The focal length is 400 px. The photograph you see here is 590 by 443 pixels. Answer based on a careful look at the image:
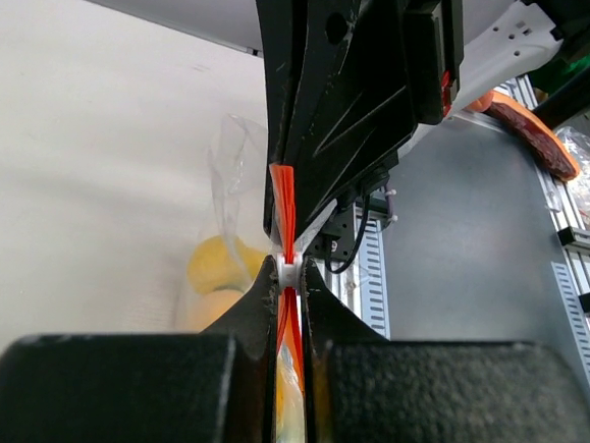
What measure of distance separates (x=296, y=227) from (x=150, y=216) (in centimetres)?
33.1

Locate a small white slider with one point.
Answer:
(289,272)

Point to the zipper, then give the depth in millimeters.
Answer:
(284, 210), 146 millimeters

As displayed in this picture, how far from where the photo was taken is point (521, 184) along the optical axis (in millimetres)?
746

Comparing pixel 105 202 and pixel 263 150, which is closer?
pixel 105 202

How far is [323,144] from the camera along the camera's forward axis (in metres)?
0.157

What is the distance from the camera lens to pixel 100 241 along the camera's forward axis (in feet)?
1.360

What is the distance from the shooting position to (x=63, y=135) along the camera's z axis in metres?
0.452

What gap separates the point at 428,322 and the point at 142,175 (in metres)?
0.404

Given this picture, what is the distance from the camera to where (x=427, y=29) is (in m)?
0.144

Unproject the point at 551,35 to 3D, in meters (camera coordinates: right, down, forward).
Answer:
(0.254, -0.185, 0.387)

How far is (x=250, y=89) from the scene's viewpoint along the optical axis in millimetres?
598

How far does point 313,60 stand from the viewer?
14.0 cm

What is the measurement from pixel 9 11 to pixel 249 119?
1.079 feet

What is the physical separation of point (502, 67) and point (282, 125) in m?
0.349

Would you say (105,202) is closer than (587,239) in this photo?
Yes

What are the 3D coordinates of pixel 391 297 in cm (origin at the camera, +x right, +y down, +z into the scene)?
(12.6, 9.9, 51.7)

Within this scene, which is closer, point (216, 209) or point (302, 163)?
point (302, 163)

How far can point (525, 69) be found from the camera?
1.335 feet
